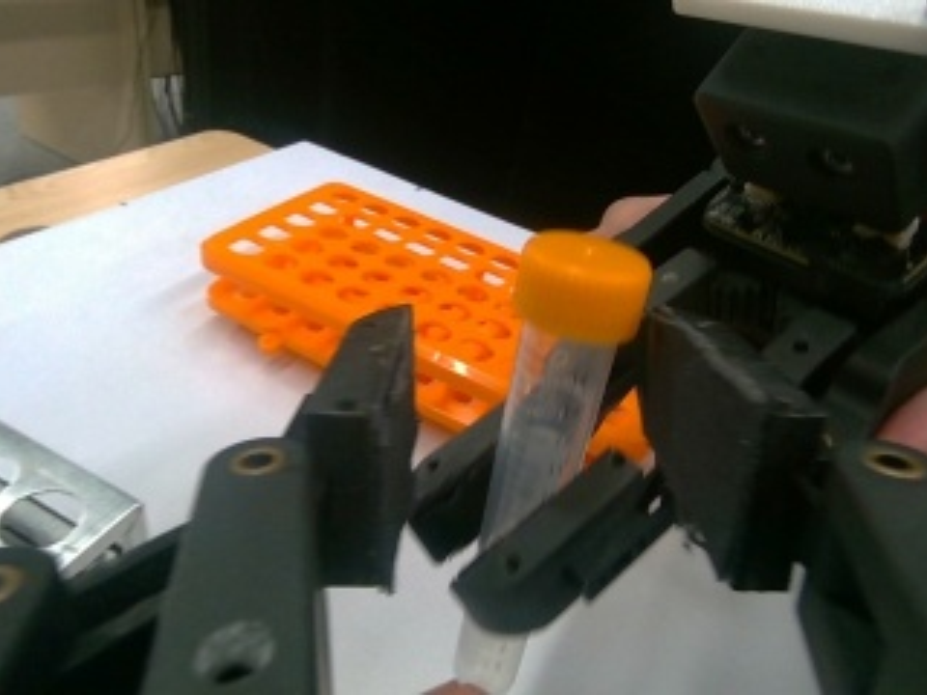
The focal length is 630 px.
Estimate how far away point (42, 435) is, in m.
0.266
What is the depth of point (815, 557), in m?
0.071
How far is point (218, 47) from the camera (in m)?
1.274
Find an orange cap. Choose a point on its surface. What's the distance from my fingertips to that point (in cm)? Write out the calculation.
Where the fingertips would meet: pixel (524, 358), depth ~ 11.2 cm
Orange cap: pixel (586, 276), depth ~ 9.7 cm
Forward = object depth - fingertip depth = 9.7 - 11.2 = -1.5 cm
Right of the fingertips ~ 0.8 cm
Down from the fingertips ~ -1.3 cm
Distance = sqrt(forward**2 + right**2 + down**2) = sqrt((-1.5)**2 + 0.8**2 + (-1.3)**2) = 2.1 cm
